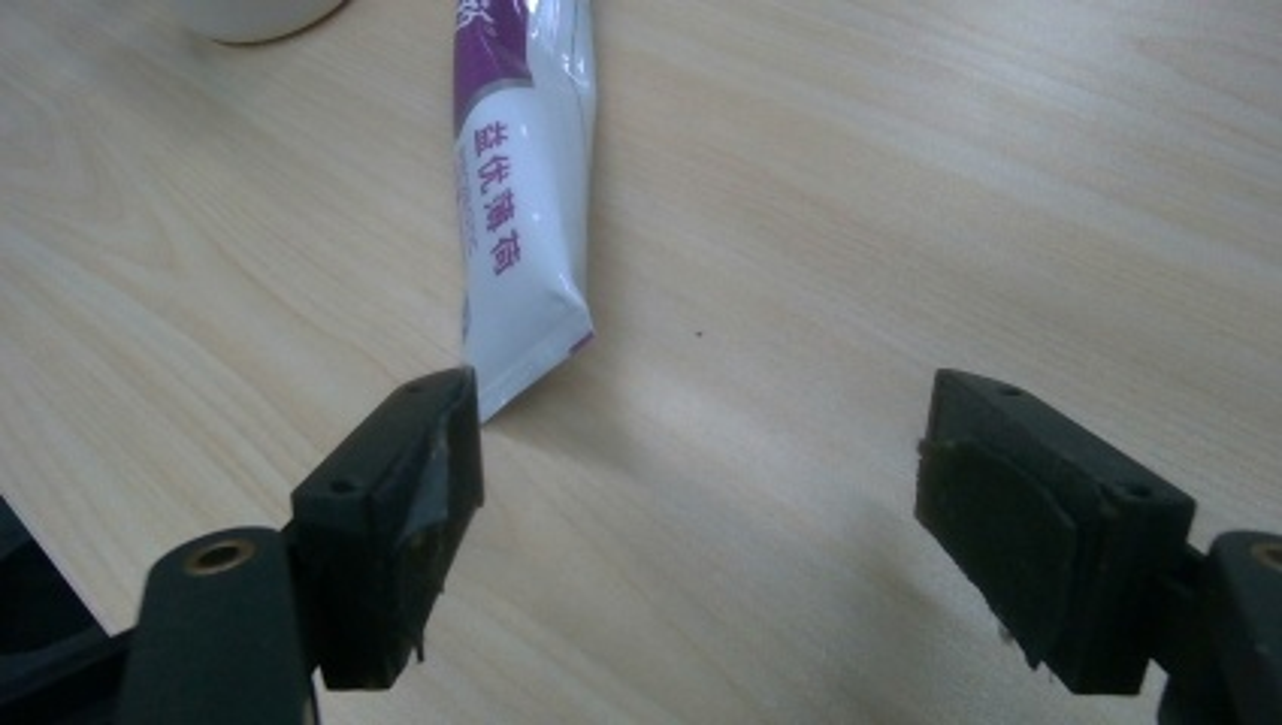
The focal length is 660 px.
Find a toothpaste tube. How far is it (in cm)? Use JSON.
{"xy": [521, 37], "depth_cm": 16.4}
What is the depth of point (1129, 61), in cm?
16.8
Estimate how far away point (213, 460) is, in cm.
15.1
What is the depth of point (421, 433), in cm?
7.8
